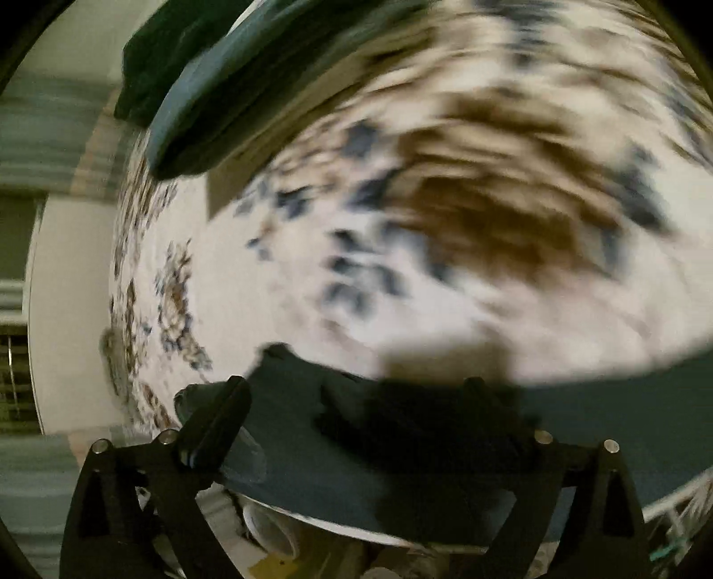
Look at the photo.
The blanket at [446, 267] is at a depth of 17.2 centimeters.
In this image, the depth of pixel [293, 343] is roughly 25.2 centimeters.
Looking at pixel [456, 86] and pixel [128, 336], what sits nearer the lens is pixel [456, 86].
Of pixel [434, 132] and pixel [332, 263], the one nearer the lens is pixel [434, 132].
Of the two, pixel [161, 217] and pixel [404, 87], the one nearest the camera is pixel [404, 87].
